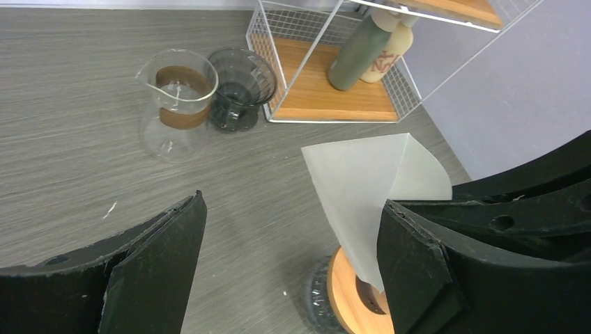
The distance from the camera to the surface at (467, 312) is 69 mm.
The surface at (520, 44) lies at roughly 557 mm from the camera.
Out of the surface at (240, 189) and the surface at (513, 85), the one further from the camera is the surface at (513, 85).
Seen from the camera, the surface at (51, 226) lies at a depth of 327 mm.
